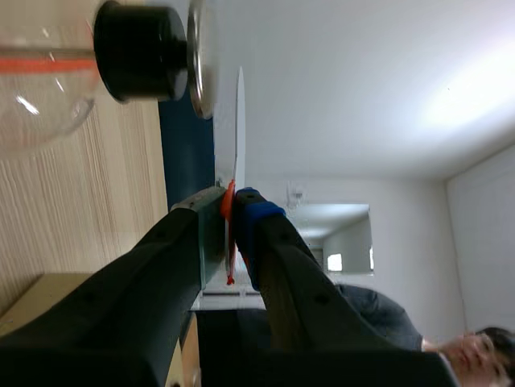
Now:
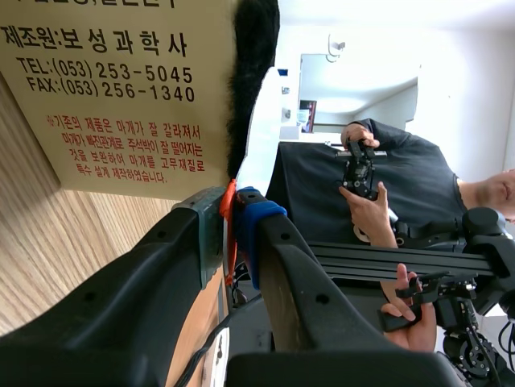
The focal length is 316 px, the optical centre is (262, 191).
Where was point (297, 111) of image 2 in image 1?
hidden
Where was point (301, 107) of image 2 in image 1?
hidden
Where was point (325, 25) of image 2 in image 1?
[283, 178]
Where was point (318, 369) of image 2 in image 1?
on the gripper
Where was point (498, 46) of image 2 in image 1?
[428, 191]
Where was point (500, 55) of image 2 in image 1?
[431, 198]
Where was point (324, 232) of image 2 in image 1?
out of view
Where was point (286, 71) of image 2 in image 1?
hidden
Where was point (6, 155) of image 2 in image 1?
out of view
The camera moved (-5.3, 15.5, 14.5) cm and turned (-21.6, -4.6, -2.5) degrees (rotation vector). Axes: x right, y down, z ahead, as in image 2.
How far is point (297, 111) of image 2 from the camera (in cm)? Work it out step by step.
In image 1: hidden, so can't triangulate
Depth by eye ~ 250.9 cm
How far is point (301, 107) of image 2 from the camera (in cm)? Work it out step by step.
In image 1: hidden, so can't triangulate
Depth by eye ~ 268.9 cm
